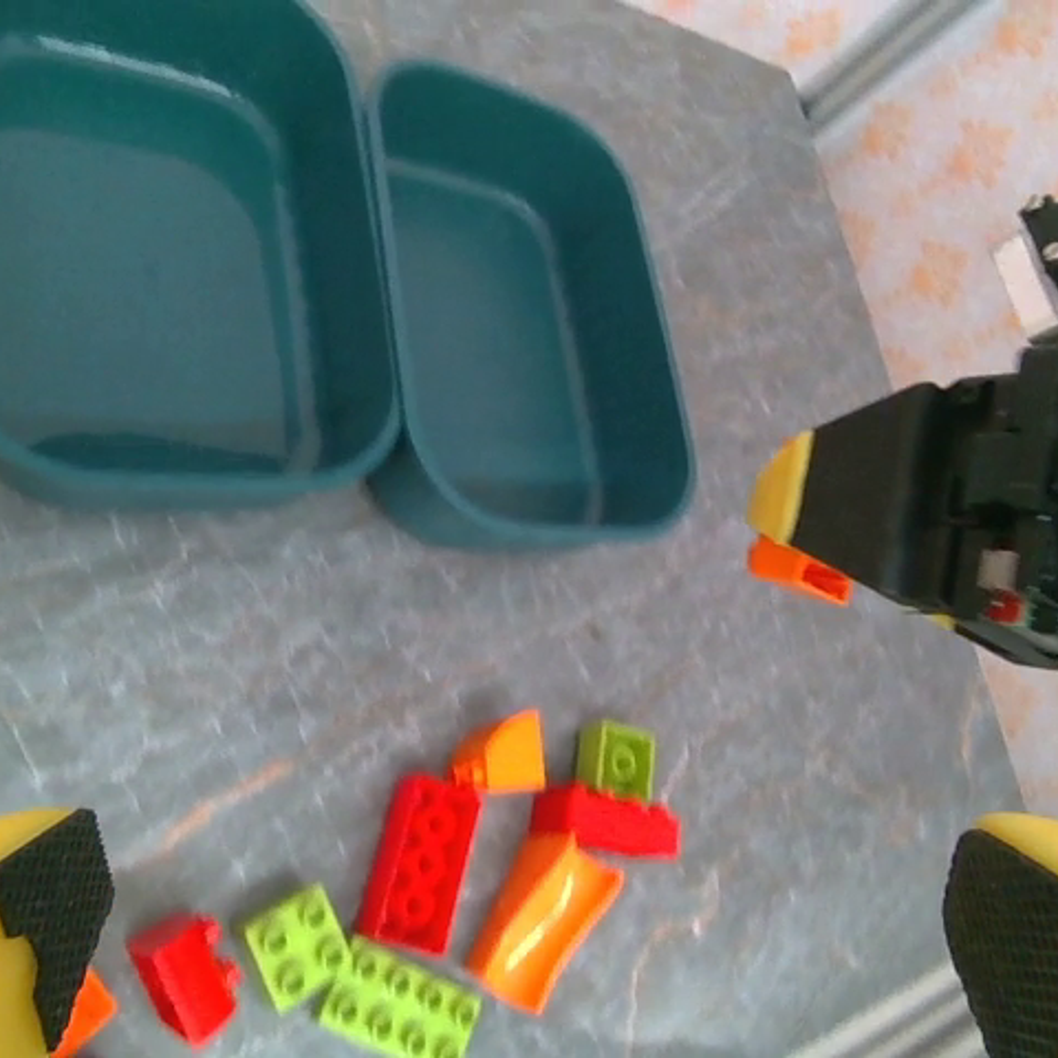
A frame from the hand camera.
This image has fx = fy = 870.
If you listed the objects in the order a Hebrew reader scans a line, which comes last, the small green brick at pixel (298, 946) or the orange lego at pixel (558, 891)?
The small green brick
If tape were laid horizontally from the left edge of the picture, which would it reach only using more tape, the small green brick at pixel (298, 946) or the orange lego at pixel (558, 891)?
The orange lego
